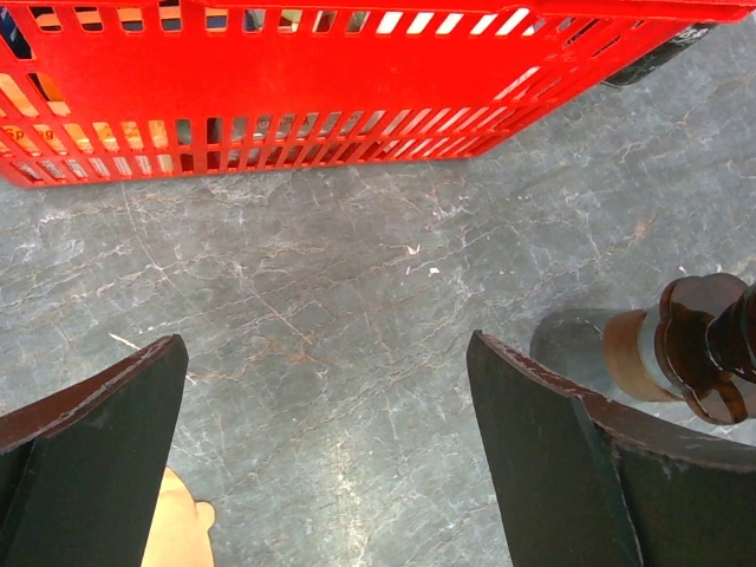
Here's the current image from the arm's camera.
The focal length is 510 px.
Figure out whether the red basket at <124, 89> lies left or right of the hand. left
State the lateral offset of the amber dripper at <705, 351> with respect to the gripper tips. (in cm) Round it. 23 to the right
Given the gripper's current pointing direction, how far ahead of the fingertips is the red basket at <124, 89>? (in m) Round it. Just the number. 0.15
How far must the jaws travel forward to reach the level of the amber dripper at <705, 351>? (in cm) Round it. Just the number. 8
